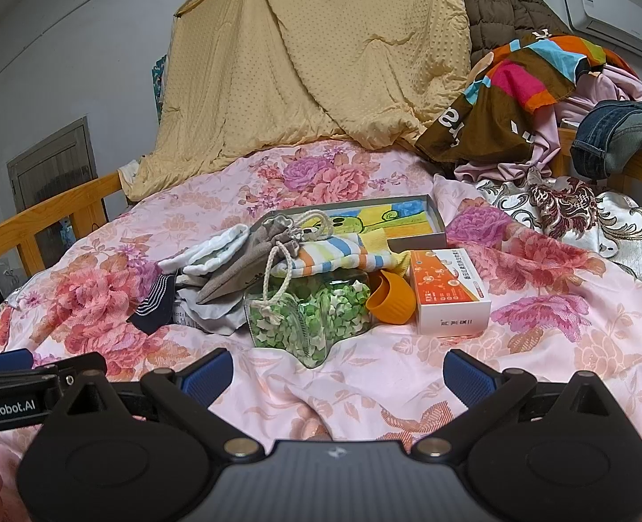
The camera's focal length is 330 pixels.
Prompt: What's the range from the camera to the point at (297, 174), in centimeters? Just the number.
Response: 83.6

Prompt: is the orange cup closer than 58cm to the camera
(Y/N)
Response: Y

Prompt: Would you say the point at (442, 127) is behind the navy striped sock, depth-wise, from the camera's view? (Y/N)
Response: Y

Prompt: Tell me if the point at (391, 246) is nearer to the camera than 18cm. (Y/N)
Response: N

